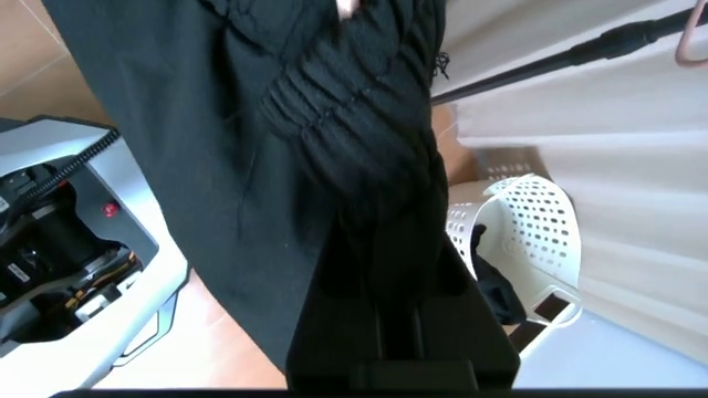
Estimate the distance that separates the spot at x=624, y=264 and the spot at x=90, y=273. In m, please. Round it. ~1.38 meters
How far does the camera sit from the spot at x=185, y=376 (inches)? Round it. I'd say 44 inches.
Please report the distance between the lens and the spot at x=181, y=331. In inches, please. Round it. It's roughly 43 inches from the lens.
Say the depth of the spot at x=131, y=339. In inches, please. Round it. 33 inches or so.
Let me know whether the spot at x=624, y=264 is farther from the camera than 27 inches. Yes.
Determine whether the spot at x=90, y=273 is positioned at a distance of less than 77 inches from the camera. Yes.
